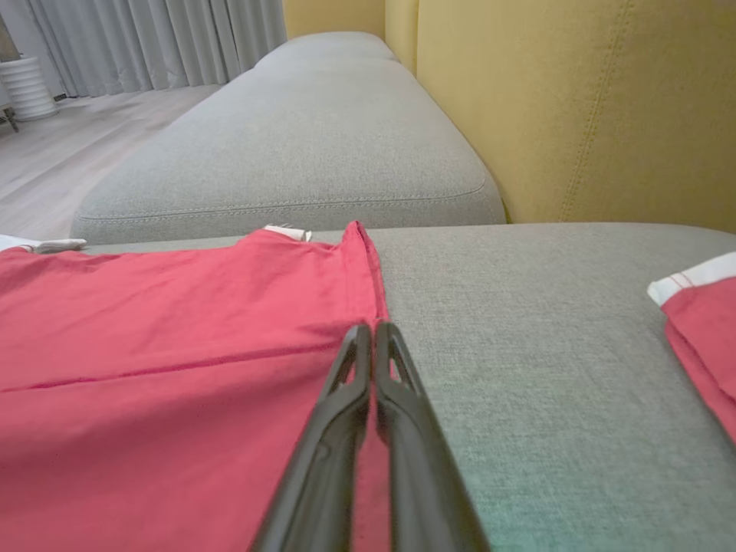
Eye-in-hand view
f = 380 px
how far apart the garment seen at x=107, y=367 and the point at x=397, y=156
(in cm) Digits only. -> 40.5
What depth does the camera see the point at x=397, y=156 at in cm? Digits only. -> 48.5
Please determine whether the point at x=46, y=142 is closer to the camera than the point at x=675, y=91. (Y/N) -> N
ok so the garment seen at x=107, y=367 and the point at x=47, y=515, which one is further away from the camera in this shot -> garment seen at x=107, y=367
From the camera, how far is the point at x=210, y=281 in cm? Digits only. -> 21.1
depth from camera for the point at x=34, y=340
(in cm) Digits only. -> 18.2
